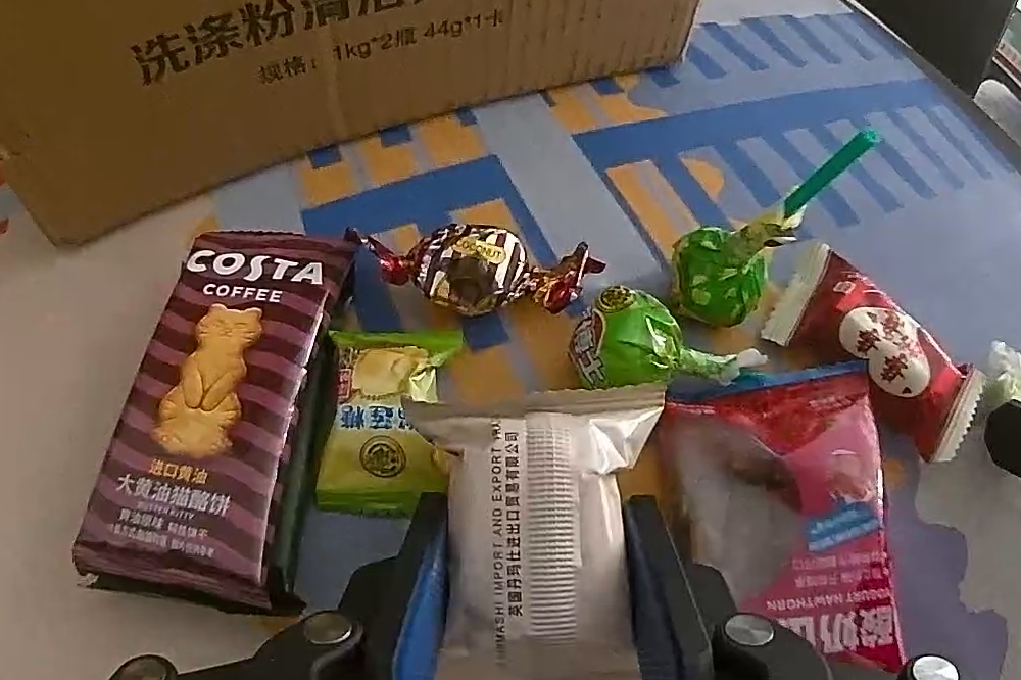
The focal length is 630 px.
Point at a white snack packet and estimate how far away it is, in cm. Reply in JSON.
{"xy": [535, 639], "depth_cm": 9.6}
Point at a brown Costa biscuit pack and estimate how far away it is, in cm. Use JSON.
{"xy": [195, 491], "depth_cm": 10.8}
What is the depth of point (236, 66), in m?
0.139
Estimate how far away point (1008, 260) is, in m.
0.182
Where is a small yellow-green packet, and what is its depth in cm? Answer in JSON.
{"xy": [382, 464], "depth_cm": 12.5}
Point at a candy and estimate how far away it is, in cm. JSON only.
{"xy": [473, 271], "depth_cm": 14.2}
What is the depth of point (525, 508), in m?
0.102
